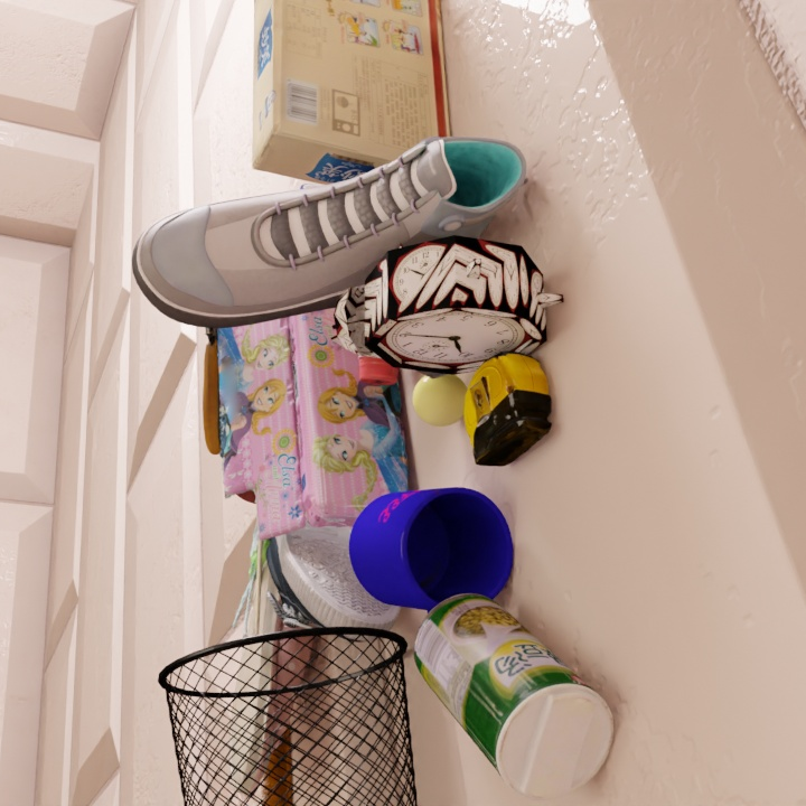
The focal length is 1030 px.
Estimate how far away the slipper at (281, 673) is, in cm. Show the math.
Edges: (259, 544), (292, 805)
Actual span across the line of sight ≈ 24.9 cm
Span in the image = sqrt((292 - 259)^2 + (805 - 544)^2) = 263 px
Distance = focal length * actual span / span in the image = 1030 * 24.9 / 263 = 97.5 cm
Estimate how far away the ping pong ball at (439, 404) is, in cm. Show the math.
Edges: (411, 400), (464, 400)
Actual span across the line of sight ≈ 3.8 cm
Span in the image = 464 - 411 = 53 px
Distance = focal length * actual span / span in the image = 1030 * 3.8 / 53 = 73.8 cm
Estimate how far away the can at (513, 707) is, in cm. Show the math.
Edges: (428, 613), (592, 777)
Actual span across the line of sight ≈ 13.2 cm
Span in the image = sqrt((592 - 428)^2 + (777 - 613)^2) = 232 px
Distance = focal length * actual span / span in the image = 1030 * 13.2 / 232 = 58.6 cm
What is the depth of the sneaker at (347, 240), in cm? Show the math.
Edges: (140, 290), (525, 178)
Actual span across the line of sight ≈ 26.9 cm
Span in the image = sqrt((525 - 140)^2 + (290 - 178)^2) = 401 px
Distance = focal length * actual span / span in the image = 1030 * 26.9 / 401 = 69.1 cm
